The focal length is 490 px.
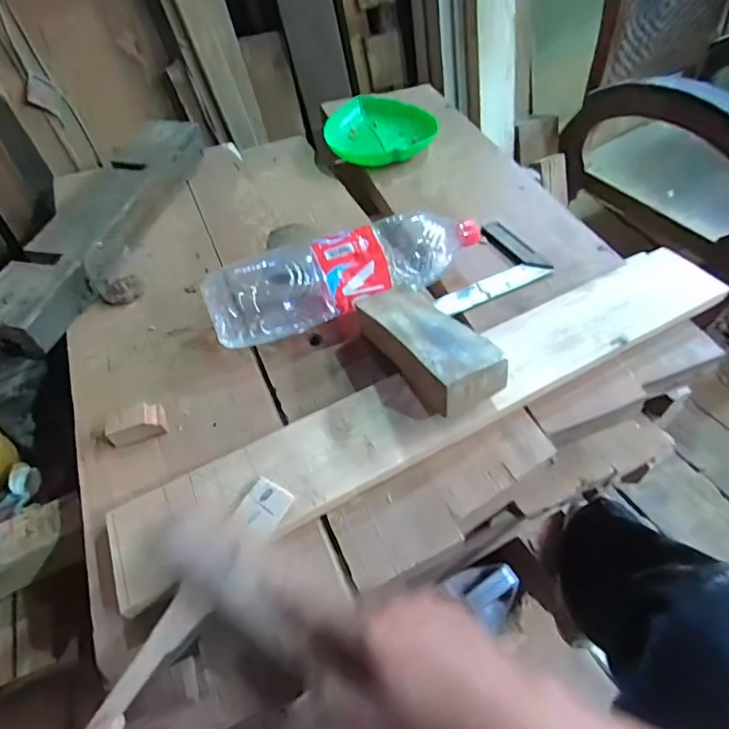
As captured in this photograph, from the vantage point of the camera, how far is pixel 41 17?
722mm

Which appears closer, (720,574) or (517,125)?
(720,574)

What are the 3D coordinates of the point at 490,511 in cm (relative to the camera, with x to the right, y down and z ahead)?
(10.6, 12.4, 42.0)

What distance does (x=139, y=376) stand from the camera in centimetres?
51.4

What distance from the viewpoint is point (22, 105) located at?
72.5 centimetres

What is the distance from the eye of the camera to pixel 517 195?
72.2cm

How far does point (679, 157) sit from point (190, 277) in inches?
41.78

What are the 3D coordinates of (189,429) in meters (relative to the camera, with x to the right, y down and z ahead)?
(-0.172, 0.064, 0.476)

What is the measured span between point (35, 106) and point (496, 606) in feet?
3.46

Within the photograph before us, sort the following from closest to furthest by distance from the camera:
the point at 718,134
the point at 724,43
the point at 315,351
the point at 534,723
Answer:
the point at 534,723 → the point at 315,351 → the point at 718,134 → the point at 724,43

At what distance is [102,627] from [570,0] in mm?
1643

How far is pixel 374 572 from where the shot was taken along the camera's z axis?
1.271ft

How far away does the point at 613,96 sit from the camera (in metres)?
1.14

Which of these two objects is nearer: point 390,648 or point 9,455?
point 390,648

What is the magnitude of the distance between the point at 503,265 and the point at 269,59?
76.3cm

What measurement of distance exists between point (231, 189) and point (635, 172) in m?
0.98

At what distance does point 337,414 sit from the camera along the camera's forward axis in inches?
17.92

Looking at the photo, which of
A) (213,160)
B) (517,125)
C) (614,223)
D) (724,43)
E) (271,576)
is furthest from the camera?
(724,43)

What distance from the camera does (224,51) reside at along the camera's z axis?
83.4 cm

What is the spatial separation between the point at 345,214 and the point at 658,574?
54.7cm

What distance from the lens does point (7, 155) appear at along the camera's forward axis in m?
0.77

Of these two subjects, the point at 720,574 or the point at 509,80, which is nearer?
the point at 720,574

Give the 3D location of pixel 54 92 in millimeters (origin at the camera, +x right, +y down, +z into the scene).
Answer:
(-485, -425, 739)
